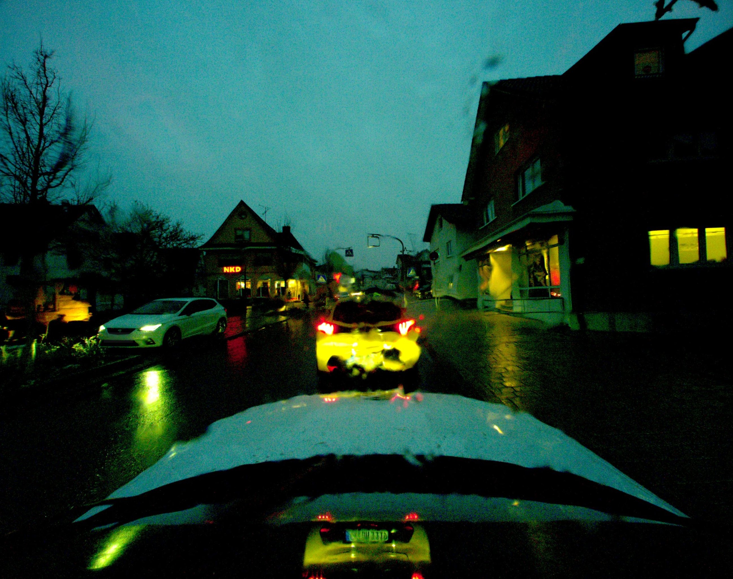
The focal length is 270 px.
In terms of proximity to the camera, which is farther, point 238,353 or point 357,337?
point 238,353

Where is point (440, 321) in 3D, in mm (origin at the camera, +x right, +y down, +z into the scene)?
(2916, 1412, 11651)

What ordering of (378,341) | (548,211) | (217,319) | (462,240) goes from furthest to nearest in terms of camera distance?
(462,240) > (217,319) > (548,211) > (378,341)

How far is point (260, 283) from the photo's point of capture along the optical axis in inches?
1346

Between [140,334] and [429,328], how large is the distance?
28.3 ft

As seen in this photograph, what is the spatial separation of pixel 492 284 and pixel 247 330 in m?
11.6

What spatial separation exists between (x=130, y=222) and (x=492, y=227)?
747 inches

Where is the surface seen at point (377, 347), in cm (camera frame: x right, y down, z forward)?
(10, 93, 435)

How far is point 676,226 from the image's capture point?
8.29 metres

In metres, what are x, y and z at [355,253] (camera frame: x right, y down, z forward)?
(-1.72, -3.55, 28.64)

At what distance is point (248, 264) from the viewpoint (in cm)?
3438

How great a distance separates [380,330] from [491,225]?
12450 mm

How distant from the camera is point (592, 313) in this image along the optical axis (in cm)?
829

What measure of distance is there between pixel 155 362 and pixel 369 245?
17201mm

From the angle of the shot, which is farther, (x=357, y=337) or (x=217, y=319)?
(x=217, y=319)

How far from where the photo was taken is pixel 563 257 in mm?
8535

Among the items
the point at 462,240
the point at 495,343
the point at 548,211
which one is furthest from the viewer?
the point at 462,240

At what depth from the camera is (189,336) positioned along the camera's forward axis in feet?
28.1

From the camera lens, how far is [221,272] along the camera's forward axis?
112 feet

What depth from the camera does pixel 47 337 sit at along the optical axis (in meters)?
9.58

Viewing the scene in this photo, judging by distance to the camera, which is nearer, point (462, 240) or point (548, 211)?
point (548, 211)

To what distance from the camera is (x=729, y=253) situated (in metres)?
8.16

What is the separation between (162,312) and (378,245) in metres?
15.8
